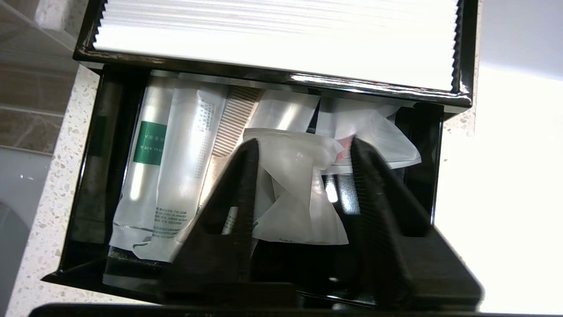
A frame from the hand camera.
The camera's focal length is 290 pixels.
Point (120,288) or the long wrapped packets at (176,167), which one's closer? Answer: Point (120,288)
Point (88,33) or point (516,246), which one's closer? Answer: Point (88,33)
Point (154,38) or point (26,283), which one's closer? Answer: Point (154,38)
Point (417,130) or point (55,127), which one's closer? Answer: Point (417,130)
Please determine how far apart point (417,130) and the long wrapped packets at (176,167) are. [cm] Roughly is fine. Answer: 15 centimetres
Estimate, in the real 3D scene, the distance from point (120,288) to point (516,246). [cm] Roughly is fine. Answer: 25 centimetres
